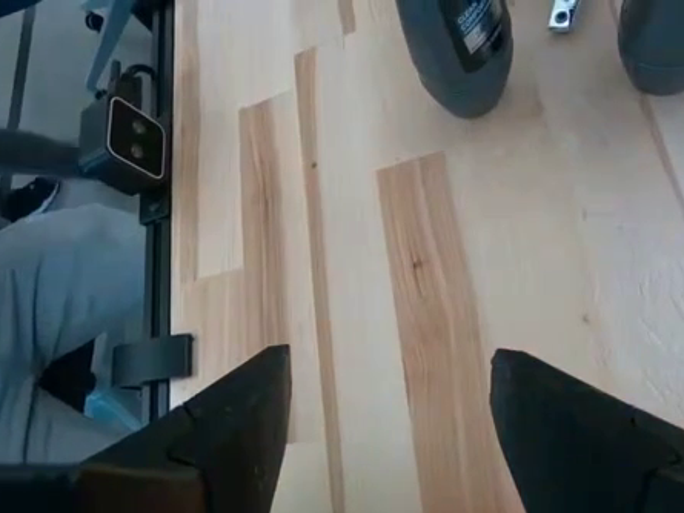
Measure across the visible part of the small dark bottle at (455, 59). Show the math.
Physical size ~ 4.5 cm
Endpoints: (412, 59), (511, 59)
Size in the image = 511 - 412 = 99 px
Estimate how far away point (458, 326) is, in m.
0.23
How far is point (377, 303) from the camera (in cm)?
25.4
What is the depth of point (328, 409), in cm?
24.9
